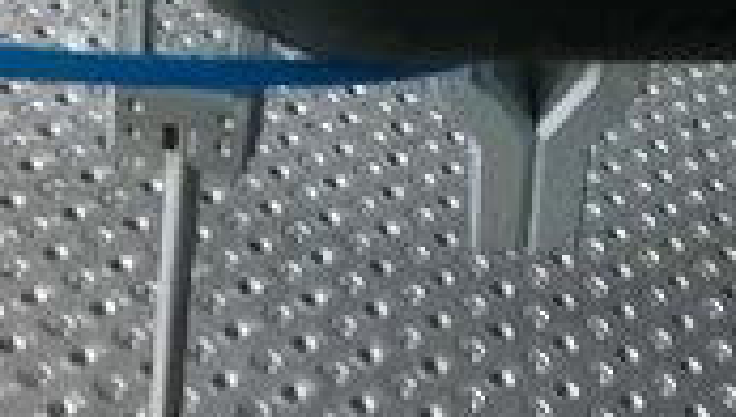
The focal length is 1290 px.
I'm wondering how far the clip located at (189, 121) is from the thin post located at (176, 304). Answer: 0.06 m.
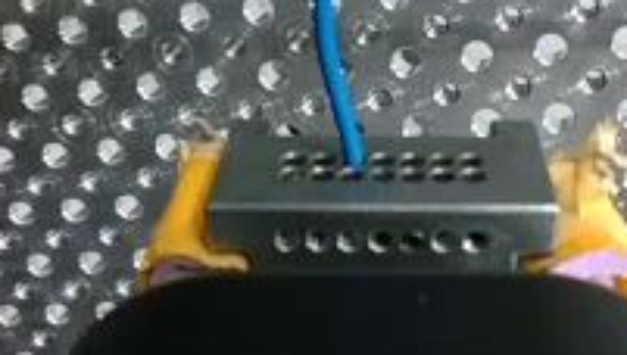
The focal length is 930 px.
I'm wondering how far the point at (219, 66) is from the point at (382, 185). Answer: 0.17 m.
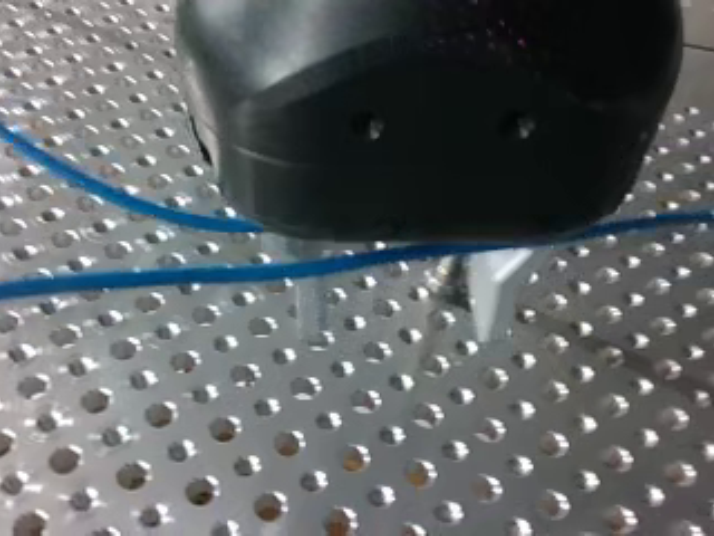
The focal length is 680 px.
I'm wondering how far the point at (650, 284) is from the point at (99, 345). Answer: 0.20 m.
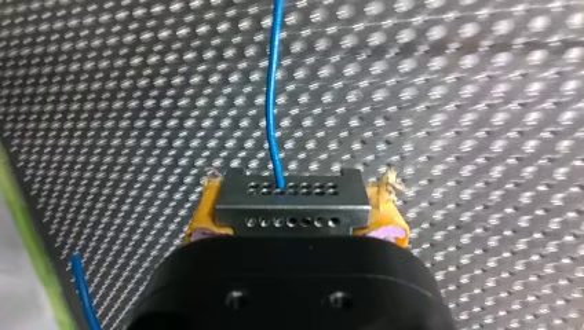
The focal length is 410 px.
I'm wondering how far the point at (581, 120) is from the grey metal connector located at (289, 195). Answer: 0.24 m.
